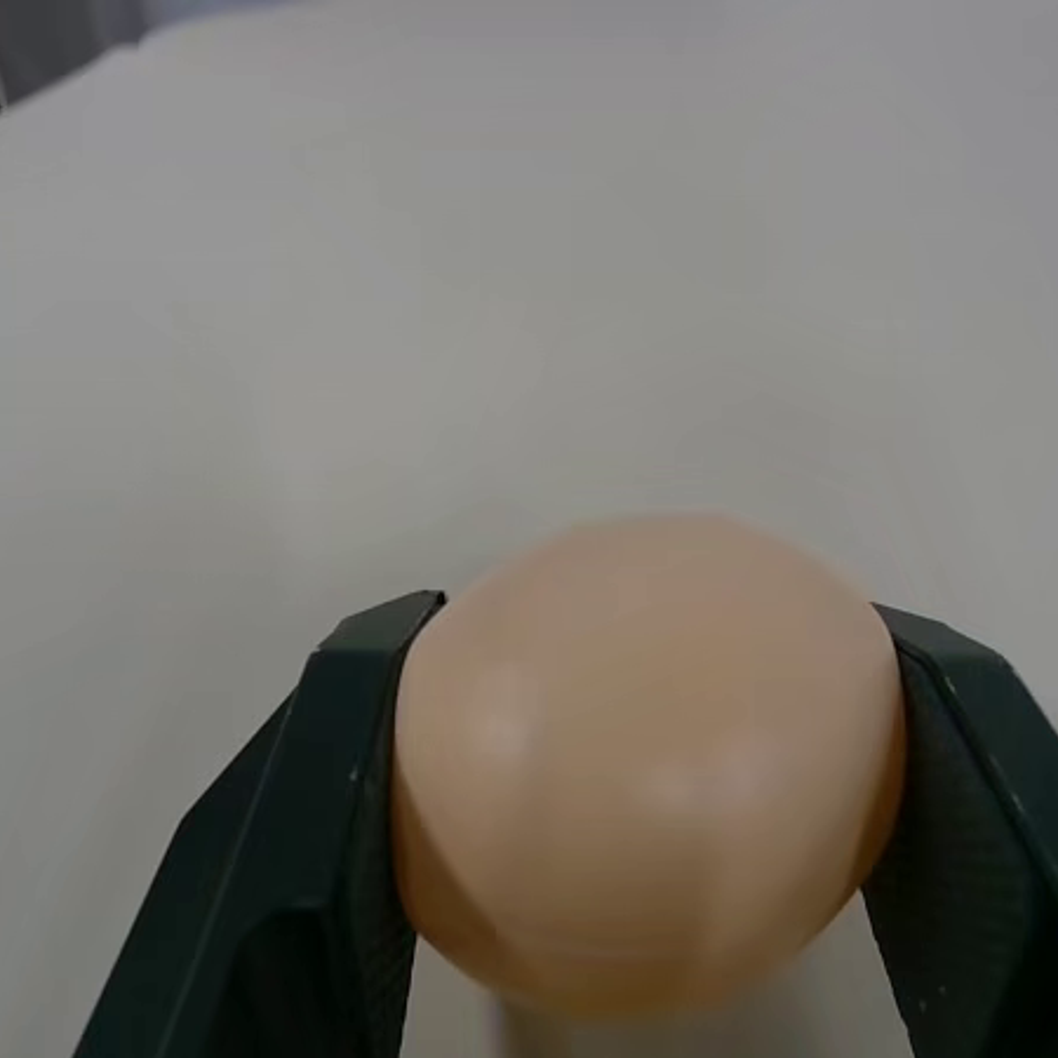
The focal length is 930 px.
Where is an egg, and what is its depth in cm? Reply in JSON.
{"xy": [643, 753], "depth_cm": 6.7}
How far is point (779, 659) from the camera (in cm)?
7.2
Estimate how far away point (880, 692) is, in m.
0.074
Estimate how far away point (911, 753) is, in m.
0.075
